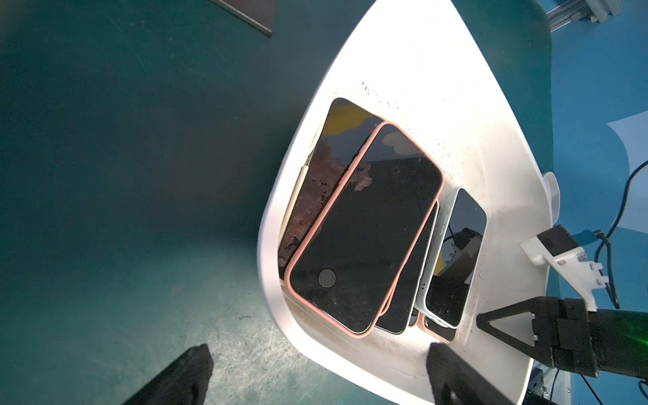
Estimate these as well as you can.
[INFO] side offset the phone at [349, 258]: Right: 2.2 cm
[INFO] depth of the phone at [349, 258]: 17.0 cm
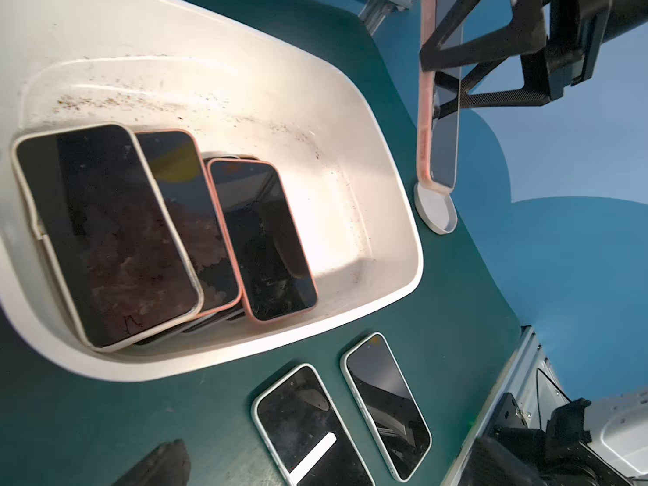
[INFO] side offset the pink-cased phone at [246, 161]: Left: 8.1 cm
[INFO] depth of the pink-cased phone at [246, 161]: 28.3 cm
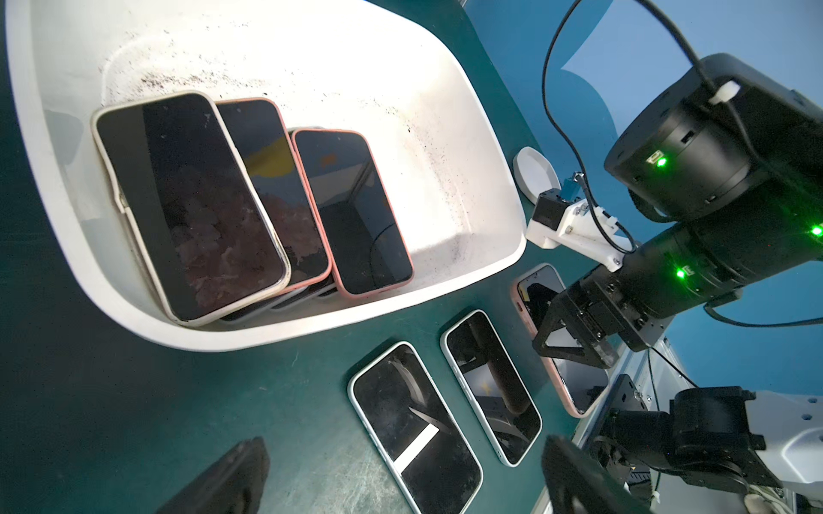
[INFO] side offset the pink-cased phone at [307, 129]: Left: 8.6 cm
[INFO] depth of the pink-cased phone at [307, 129]: 25.0 cm
